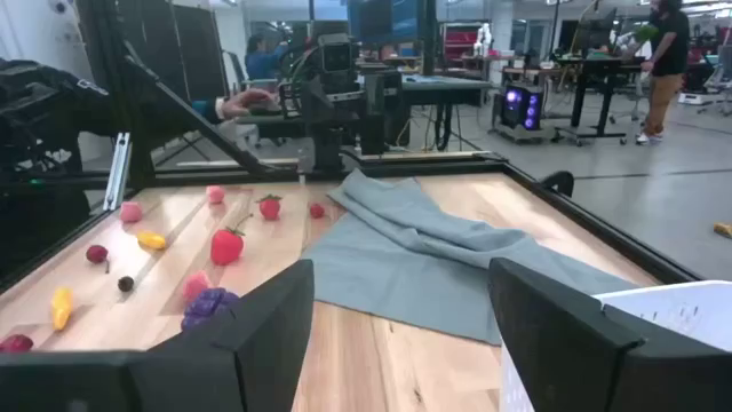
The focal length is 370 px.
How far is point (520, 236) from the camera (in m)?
0.421
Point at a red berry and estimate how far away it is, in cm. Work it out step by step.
Location: (227, 242)
Edge pixels: (227, 230), (227, 263)
Apparent span = 263 - 230 = 33 px
Physical span: about 4.0 cm
Distance = focal length * physical span / apparent span = 370 * 4.0 / 33 = 44.8 cm
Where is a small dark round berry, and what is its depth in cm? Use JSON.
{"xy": [126, 282], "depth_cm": 40.3}
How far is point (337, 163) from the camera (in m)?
0.743
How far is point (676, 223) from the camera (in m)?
2.542
